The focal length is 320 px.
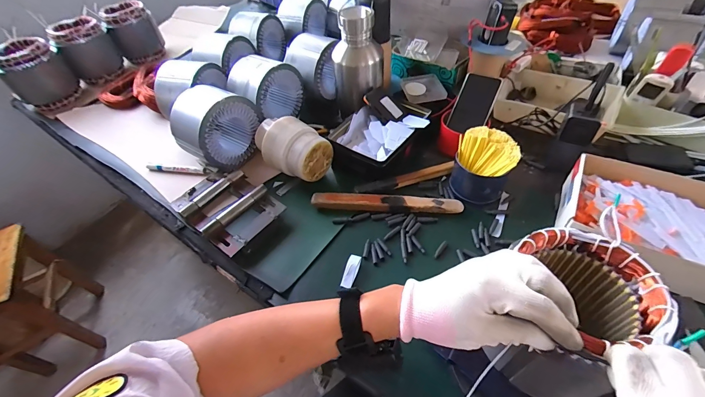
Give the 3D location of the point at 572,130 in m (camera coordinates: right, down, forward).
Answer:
(0.404, -0.125, 0.587)

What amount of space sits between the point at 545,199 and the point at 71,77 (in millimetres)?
1409

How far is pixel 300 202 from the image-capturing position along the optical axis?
0.62 meters

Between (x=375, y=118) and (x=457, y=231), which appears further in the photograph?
(x=375, y=118)

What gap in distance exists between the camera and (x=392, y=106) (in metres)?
0.73

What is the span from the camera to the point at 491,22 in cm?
75.8

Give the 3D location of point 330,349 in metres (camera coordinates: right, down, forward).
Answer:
(-0.022, 0.149, 0.316)

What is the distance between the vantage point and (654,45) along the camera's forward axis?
27.38 inches

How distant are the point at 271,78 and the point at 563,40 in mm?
935

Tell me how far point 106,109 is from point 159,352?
936mm

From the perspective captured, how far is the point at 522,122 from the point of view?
2.370ft

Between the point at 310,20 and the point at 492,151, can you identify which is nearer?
the point at 492,151

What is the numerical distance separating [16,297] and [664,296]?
4.774 feet

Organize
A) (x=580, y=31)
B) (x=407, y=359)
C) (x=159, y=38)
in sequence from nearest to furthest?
(x=407, y=359), (x=580, y=31), (x=159, y=38)

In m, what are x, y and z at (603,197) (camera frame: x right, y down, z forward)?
(0.418, -0.002, 0.533)

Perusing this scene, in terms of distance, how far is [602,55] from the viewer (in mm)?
1016

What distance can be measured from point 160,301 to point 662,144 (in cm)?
182.2

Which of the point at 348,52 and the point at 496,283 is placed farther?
the point at 348,52

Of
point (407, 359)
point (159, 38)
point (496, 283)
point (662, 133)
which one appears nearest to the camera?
point (496, 283)

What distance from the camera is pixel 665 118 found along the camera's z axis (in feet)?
2.18

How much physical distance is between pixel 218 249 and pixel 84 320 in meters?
1.36

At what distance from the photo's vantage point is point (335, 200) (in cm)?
61.4

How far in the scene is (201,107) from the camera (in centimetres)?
68.3
